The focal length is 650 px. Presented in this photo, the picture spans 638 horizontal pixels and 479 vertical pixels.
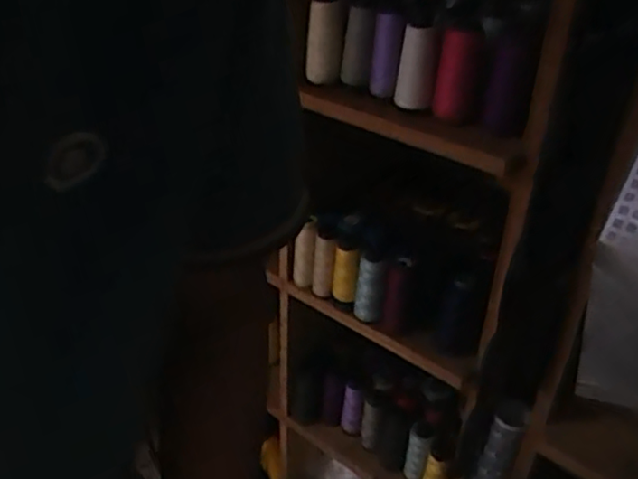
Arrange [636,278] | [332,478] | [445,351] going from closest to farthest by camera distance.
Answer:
[636,278] → [445,351] → [332,478]

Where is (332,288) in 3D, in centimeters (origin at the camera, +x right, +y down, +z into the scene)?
(1.9, 7.3, 95.3)

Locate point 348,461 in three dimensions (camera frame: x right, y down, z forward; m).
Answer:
(0.050, 0.380, 1.109)

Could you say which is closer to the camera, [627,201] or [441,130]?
[627,201]

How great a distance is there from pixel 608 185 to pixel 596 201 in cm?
2.6

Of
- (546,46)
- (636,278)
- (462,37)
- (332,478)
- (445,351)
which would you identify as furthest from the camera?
(332,478)

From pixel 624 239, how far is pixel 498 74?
230 mm

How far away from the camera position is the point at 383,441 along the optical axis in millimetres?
1066

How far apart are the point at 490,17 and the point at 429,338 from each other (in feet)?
1.400

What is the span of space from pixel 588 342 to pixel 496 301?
0.223 m

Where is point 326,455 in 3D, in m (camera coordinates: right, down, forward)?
(0.014, 0.381, 1.143)

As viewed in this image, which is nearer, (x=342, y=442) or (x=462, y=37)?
(x=462, y=37)

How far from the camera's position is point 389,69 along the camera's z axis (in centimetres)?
77.0

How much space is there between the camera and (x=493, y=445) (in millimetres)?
909

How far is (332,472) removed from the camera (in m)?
1.265

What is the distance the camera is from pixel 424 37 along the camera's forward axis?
728 mm

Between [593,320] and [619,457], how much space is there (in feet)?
0.851

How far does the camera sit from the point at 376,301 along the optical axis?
90.7cm

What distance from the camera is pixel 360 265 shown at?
0.897m

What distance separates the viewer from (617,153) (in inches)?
23.13

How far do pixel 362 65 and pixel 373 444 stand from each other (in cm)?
63.5

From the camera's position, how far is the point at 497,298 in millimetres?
796
